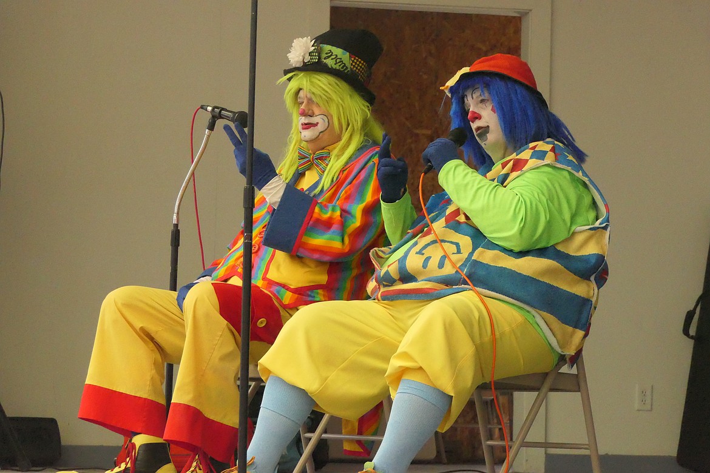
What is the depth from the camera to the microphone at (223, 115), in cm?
962.6
